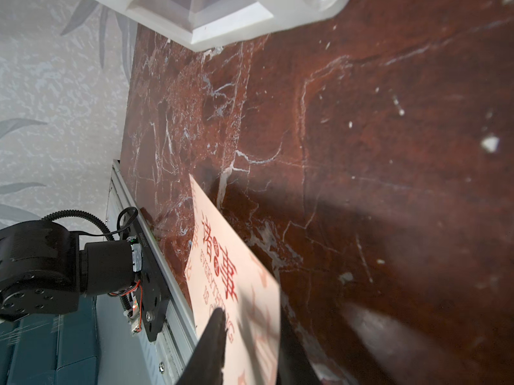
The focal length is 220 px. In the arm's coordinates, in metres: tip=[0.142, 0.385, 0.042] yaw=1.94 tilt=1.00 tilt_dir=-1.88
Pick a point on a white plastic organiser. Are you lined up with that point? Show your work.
White plastic organiser: at (205, 24)
Going straight down, the gripper lands at: (247, 317)
Error right in the picture ~ -0.078 m
Error up in the picture ~ 0.191 m
Picture right, in the arm's axes = (cos(yaw), sin(yaw)) = (cos(1.94), sin(1.94)) = (-0.361, 0.933)
Picture up, in the arm's axes = (-sin(yaw), cos(yaw)) = (-0.933, -0.361)
Move = error right * picture right + error up * picture up = -0.078 * (-0.361, 0.933) + 0.191 * (-0.933, -0.361) = (-0.150, -0.142) m
Goal = tip + move = (0.142, 0.385) + (-0.150, -0.142) = (-0.008, 0.243) m
Distance to move = sqrt((-0.150)**2 + (-0.142)**2) = 0.207 m
Lined up (within 0.02 m)? 0.207 >= 0.02, so no
